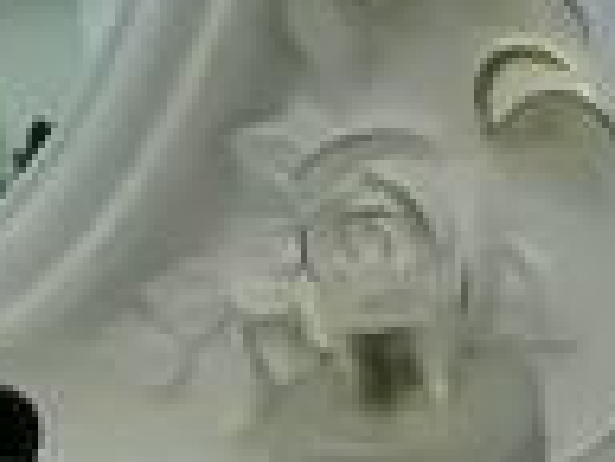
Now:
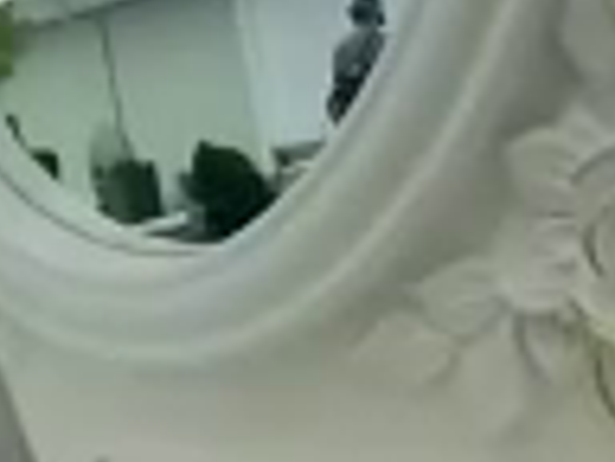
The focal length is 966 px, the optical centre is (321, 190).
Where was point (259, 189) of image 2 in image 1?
[0, 180]
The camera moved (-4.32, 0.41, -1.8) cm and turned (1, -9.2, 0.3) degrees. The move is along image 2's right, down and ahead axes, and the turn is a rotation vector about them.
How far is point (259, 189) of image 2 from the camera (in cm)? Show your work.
Match in image 1: (0, 180)
Lens distortion: too large to triangulate
Estimated depth ≈ 44.4 cm
